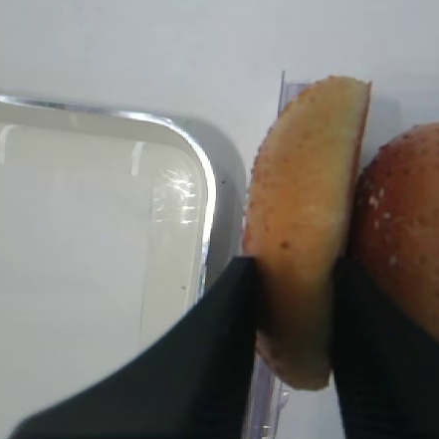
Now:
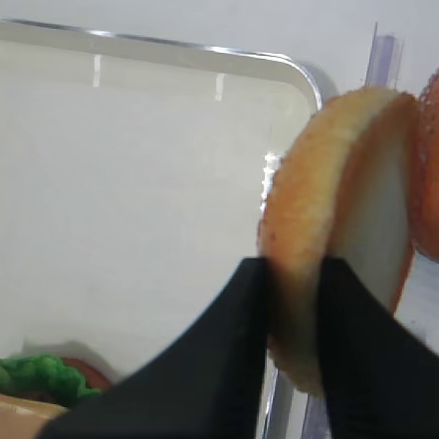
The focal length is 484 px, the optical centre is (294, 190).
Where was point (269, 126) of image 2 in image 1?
[149, 204]
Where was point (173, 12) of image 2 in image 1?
[5, 50]
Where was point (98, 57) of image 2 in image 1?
out of view
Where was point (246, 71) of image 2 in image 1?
[110, 132]
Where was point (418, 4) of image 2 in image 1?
[336, 41]
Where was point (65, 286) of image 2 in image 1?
out of view
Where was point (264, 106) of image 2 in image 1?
[140, 176]
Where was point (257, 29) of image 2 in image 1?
[125, 73]
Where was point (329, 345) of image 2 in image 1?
on the gripper
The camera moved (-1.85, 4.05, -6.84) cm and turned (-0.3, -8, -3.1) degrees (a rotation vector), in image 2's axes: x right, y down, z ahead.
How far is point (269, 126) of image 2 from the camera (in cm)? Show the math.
Match in image 1: (149, 204)
Lens distortion: small
Without the rotation = (149, 204) rotated by (0.3, 8, 3.1) degrees = (220, 195)
Parallax in y = 195 - 126 = 69 px
Pixels from centre = 195 - 190 = 5 px
Depth = (focal length · move down - pixels from centre · move ahead) / parallax = (484 · 4.05 - 5 · (-6.84)) / 69 = (1960.2 - (-34.2)) / 69 = 1994.4 / 69 = 28.9 cm
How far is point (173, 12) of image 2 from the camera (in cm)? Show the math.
Match in image 1: (5, 50)
Lens distortion: small
Without the rotation = (5, 50) rotated by (0.3, 8, 3.1) degrees = (97, 44)
Parallax in x = 97 - 173 = -76 px
Pixels from centre = 97 - 294 = -197 px
Depth = (focal length · move right - pixels from centre · move ahead) / parallax = (484 · (-1.85) - (-197) · (-6.84)) / (-76) = (-895.4 - 1347.48) / (-76) = -2242.88 / (-76) = 29.5 cm
